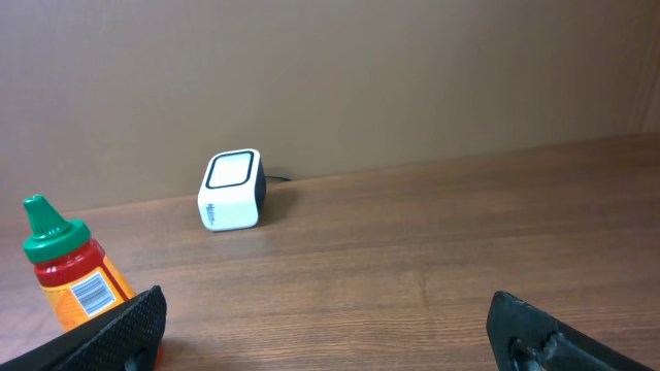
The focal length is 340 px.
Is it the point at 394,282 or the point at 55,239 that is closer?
the point at 55,239

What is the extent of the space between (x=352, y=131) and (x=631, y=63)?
46.5 centimetres

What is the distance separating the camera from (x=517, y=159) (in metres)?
0.577

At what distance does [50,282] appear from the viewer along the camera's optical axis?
24.6 cm

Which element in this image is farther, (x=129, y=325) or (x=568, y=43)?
(x=568, y=43)

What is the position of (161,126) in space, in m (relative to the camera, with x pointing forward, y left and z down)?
(0.608, 0.302, -0.107)

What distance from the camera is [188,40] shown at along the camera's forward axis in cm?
53.8

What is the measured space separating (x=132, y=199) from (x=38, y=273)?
47.6cm

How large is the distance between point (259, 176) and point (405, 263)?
27.2 centimetres

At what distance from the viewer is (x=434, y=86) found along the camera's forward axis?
0.563 m

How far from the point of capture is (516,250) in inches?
14.69

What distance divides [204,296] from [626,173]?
0.603 m

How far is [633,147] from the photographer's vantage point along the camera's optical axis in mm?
544

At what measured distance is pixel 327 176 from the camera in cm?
64.4

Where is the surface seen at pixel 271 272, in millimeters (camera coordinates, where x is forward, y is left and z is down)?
(409, 67, 108)

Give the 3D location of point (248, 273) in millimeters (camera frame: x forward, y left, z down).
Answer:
(415, 97, 111)

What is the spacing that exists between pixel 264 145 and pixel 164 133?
0.609 feet

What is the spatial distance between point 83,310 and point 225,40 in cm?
43.5

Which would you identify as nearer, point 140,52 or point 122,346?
point 122,346

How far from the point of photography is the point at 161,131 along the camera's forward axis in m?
0.613

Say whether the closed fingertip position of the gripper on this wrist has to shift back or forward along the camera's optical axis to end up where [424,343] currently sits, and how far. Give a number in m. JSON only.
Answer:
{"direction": "forward", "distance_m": 0.193}

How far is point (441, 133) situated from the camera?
602 mm

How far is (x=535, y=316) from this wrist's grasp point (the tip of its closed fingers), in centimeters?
5.2

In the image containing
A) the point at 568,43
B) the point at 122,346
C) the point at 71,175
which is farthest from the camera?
the point at 71,175

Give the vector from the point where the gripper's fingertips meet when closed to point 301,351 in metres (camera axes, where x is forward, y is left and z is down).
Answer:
(0.205, 0.022, 0.116)

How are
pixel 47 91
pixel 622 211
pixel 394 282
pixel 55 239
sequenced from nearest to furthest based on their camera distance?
pixel 55 239, pixel 394 282, pixel 622 211, pixel 47 91

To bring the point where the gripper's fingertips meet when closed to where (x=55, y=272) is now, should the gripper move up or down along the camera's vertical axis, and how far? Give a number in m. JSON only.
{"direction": "down", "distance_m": 0.030}
